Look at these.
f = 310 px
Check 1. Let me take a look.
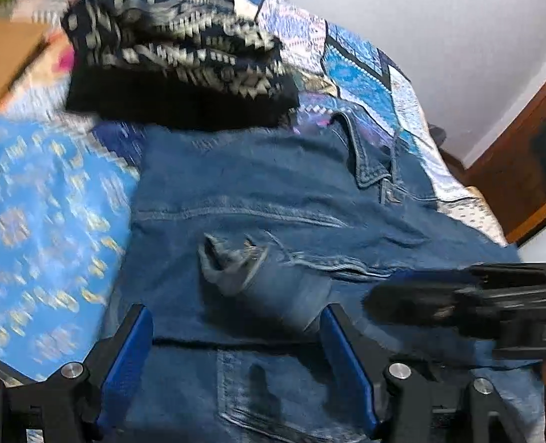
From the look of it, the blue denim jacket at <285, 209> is 26cm from the camera.
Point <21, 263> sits 16cm from the camera.
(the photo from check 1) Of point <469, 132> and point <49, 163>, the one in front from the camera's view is point <49, 163>.
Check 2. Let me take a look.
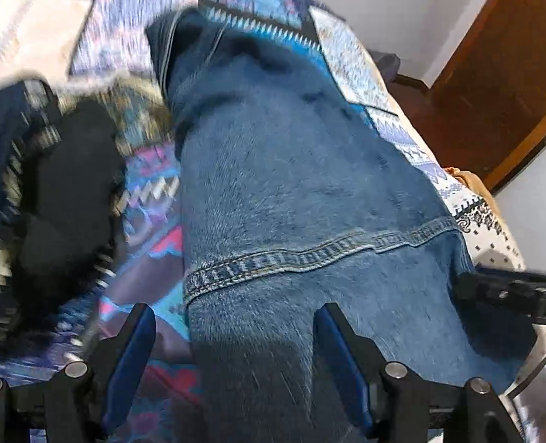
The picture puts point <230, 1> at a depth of 42cm.
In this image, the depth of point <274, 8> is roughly 47cm.
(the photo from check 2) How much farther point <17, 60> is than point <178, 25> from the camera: 7cm.
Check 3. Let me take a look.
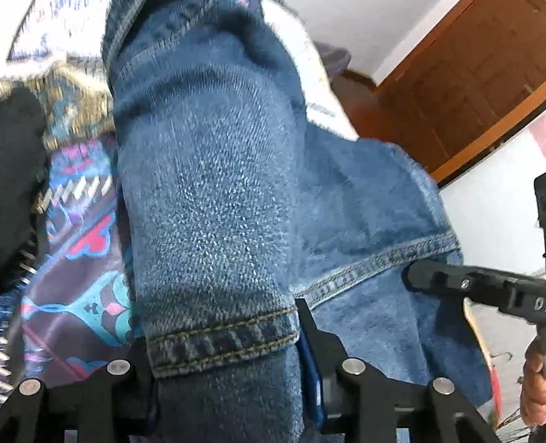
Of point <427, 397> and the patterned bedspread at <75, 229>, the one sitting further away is the patterned bedspread at <75, 229>.
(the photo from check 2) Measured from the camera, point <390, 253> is 18cm away.
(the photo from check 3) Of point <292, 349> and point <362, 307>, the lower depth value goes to point <292, 349>.
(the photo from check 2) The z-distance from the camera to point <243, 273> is 13cm.
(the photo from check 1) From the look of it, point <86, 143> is 23cm from the camera.
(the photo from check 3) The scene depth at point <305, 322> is 10cm.
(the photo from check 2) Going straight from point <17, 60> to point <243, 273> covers 38cm.
